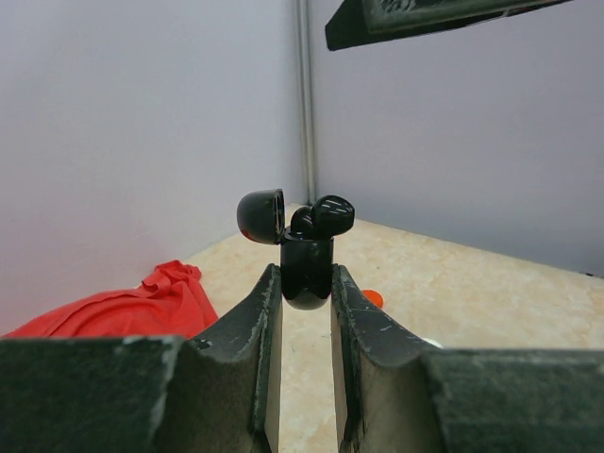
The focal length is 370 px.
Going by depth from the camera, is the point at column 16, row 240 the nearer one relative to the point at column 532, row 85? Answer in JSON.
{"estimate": true}
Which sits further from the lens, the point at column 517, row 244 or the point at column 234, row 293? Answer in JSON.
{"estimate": "point at column 517, row 244"}
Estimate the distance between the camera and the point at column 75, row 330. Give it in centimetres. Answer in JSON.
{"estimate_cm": 45.8}
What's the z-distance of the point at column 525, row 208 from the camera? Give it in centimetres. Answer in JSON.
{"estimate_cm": 71.9}
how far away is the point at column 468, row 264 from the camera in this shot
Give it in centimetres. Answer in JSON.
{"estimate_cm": 68.5}
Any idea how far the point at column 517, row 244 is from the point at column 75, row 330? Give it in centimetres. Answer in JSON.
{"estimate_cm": 78.7}
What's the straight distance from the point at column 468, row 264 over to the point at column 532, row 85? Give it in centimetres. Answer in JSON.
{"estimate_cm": 33.5}
